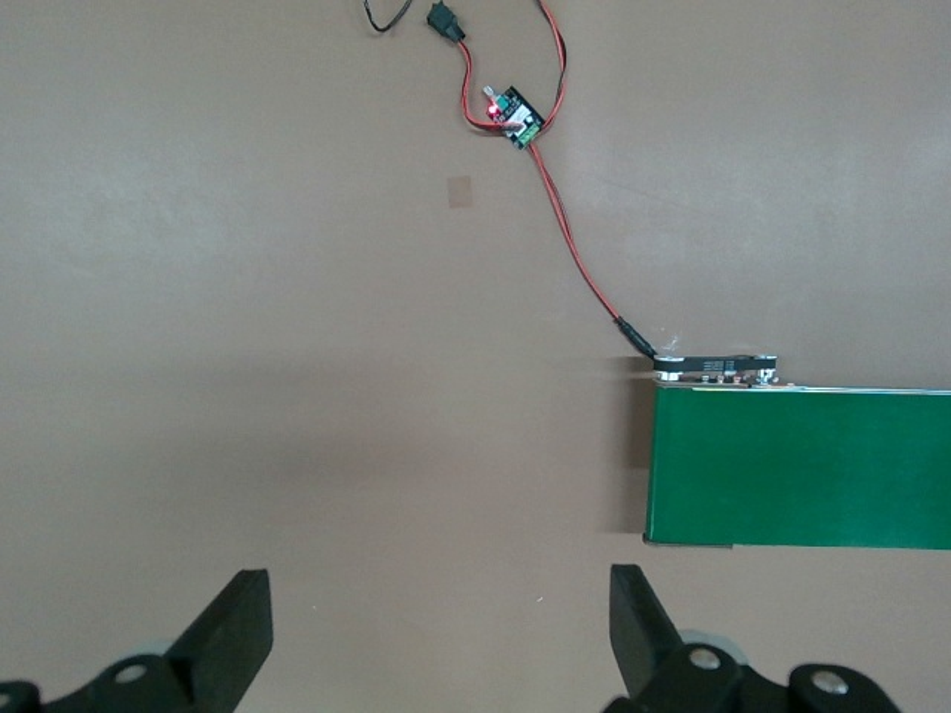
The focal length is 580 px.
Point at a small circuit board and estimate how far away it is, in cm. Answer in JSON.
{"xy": [510, 107], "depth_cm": 54.5}
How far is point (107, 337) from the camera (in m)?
0.596
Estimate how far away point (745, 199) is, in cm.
55.8
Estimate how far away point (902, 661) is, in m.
0.619
